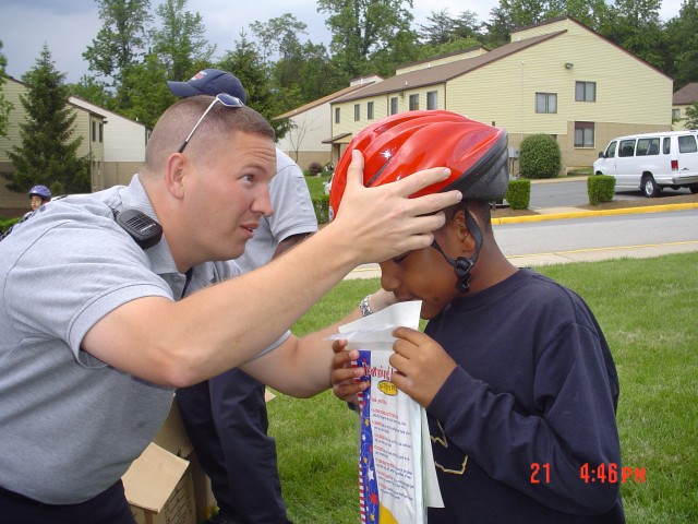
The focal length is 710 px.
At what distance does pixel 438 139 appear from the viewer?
1.98 m

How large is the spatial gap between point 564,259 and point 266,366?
10.7 metres

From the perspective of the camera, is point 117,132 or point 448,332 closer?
point 448,332

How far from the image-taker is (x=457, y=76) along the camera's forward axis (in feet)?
145

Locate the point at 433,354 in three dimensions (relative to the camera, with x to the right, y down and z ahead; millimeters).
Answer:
(231, 252, 1933)

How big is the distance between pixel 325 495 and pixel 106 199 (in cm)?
247

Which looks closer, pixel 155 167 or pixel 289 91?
pixel 155 167

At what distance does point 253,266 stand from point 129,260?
2.02 metres

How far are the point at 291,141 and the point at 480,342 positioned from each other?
199 ft

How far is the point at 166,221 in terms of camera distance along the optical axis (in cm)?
246

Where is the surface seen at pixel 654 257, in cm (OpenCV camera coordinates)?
(504, -8, 1165)

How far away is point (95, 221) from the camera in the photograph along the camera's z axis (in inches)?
83.4

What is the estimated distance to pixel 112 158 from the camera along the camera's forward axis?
5484 cm

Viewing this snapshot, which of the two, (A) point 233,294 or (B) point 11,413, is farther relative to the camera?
(B) point 11,413

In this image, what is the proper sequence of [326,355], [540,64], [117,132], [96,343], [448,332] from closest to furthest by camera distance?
[96,343] → [448,332] → [326,355] → [540,64] → [117,132]

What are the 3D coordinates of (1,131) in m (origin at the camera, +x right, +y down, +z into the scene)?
(-20.69, -7.76, 42.16)

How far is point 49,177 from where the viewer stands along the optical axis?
4309 cm

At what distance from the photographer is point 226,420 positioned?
3834 mm

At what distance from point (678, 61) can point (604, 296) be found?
79717 millimetres

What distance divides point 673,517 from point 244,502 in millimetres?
2215

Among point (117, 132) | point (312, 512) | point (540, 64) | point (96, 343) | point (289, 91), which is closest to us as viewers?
point (96, 343)

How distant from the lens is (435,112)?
218 centimetres

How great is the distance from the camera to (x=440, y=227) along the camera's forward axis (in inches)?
75.6
